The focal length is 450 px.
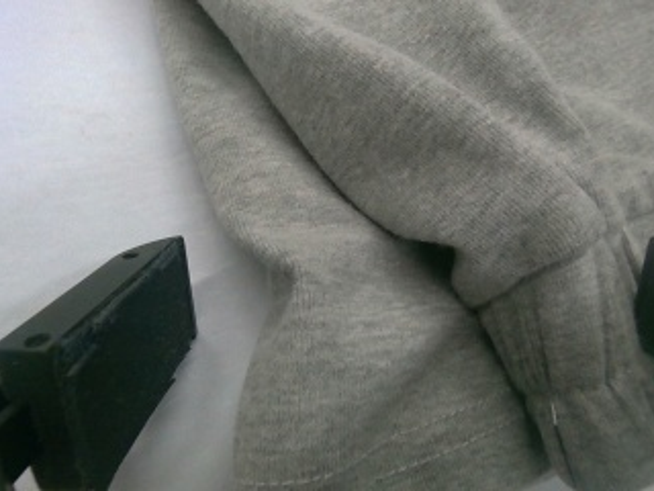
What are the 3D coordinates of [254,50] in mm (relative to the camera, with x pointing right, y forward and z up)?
(-16, 102, 44)

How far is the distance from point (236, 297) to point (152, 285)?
0.069ft

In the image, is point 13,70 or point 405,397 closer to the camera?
point 405,397

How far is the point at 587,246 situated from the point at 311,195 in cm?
5.7

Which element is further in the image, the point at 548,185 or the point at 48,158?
the point at 48,158

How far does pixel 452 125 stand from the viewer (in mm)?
87

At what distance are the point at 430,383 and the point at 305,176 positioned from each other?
52mm

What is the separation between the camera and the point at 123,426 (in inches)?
2.75

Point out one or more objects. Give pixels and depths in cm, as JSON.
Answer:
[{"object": "ribbed cuff", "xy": [585, 356], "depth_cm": 8.3}]

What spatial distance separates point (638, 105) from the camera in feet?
0.51

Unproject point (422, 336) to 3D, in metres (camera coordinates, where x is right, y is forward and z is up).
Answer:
(0.019, 0.086, -0.018)

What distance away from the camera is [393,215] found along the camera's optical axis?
9.5 cm

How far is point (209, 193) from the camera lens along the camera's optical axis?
9.8cm

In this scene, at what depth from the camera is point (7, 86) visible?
120 mm

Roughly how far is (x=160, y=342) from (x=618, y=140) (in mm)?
143

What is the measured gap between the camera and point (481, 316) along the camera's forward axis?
94 millimetres

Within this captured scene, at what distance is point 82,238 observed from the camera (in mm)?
104
